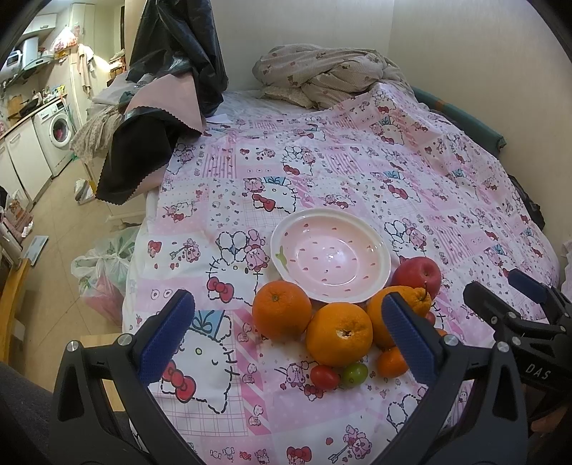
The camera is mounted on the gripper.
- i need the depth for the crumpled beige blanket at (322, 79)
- The camera is 87.7cm from the crumpled beige blanket at (322, 79).
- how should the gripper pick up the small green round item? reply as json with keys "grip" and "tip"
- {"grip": "light pinch from both sides", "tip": "close slowly so it doesn't roll away or get squashed"}
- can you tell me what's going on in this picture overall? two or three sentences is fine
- a black gripper is reaching over a bed covered in a pink and white cartoon-print sheet. several round, fruit-like items and a shallow oval dish are laid out on it. a washing machine and kitchen counter can be seen through the room behind.
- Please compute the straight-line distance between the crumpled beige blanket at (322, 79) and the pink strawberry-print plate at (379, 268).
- It comes to 95.7cm.
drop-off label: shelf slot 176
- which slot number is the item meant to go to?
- shelf slot 176
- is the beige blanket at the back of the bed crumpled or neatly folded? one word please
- crumpled
